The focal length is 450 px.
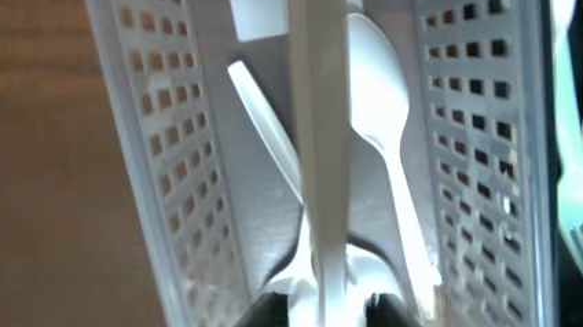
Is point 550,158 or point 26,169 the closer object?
point 550,158

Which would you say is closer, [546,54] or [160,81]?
[546,54]

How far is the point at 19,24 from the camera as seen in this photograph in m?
0.21

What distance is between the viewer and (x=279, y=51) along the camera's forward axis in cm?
21.0

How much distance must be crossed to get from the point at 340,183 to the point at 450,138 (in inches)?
2.28

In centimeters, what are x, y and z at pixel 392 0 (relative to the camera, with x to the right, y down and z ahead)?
(4.7, -7.6, 20.5)

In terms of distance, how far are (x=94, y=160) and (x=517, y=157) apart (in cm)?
19.1

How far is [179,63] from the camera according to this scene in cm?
18.0

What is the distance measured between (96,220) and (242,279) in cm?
8.0

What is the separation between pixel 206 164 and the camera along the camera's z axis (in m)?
0.20

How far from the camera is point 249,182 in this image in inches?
8.90

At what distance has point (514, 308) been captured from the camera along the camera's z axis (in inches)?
6.25

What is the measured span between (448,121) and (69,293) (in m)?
0.21

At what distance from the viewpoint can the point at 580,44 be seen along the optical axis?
0.660ft

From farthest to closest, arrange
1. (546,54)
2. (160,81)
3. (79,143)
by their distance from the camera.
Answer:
(79,143) > (160,81) > (546,54)

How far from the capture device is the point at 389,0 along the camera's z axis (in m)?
0.20

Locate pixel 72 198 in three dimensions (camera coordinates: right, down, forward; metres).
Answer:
(-0.110, 0.018, 0.231)

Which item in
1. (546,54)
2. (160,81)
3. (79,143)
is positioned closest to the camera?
(546,54)

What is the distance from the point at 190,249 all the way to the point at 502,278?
0.12 m

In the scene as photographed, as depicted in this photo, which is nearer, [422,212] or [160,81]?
[160,81]

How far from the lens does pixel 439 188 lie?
221 millimetres

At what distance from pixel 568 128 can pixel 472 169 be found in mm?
73

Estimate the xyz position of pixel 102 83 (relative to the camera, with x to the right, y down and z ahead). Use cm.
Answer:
(-9.0, -3.8, 21.8)
